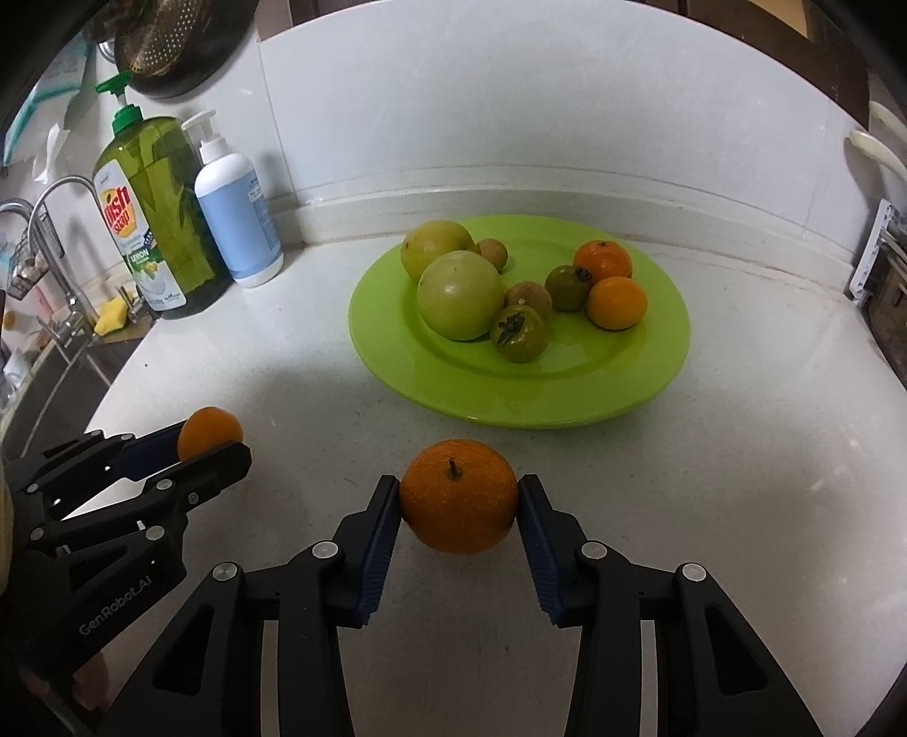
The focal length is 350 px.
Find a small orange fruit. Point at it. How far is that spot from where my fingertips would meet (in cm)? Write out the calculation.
Where the fingertips would meet: pixel (461, 486), depth ≈ 12.9 cm
Small orange fruit: pixel (458, 490), depth ≈ 10.1 cm
Ahead = object depth - fingertip depth = 10.1 - 12.9 = -2.8 cm
Right of the fingertips ≈ -0.1 cm
Down from the fingertips ≈ -0.7 cm
Total distance = √(ahead² + right² + down²) = √((-2.8)² + (-0.1)² + (-0.7)²) = 2.9 cm
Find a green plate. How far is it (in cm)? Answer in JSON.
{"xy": [593, 375], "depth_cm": 17.1}
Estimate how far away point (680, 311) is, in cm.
18.8
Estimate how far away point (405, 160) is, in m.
0.276
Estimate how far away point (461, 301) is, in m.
0.177
